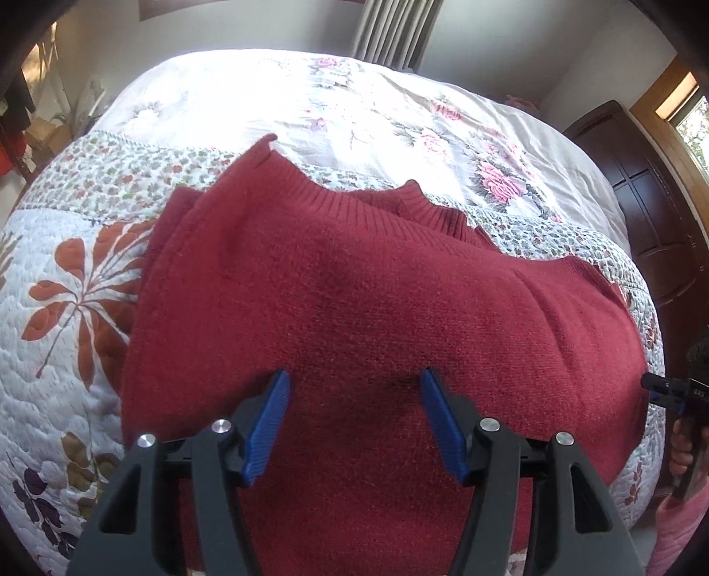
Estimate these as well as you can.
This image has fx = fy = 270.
Input: Find the distance between the paler flowered sheet at pixel <354, 102> and the camera. Round it.
Output: 0.57 m.
Input: Guess how far the dark red knitted sweater at pixel <377, 288> is from the lens. Round it.
Output: 0.14 m.
Input: Depth reading at point <235, 95>? Round it.
Output: 0.51 m.
Input: What depth does the camera see point <536, 318> at? Round it.
Output: 0.15 m.
Input: What is the depth value of point <308, 124>? Round it.
Output: 0.51 m.
Input: Order point <438, 267> and point <157, 422> by distance to the camera: which is closest?
Output: Point <157, 422>.
Input: What is the distance between the camera and point <274, 493>? Round it.
Output: 0.09 m.
Input: Less than 0.3 m between the lens and point <523, 176>?
Output: No.
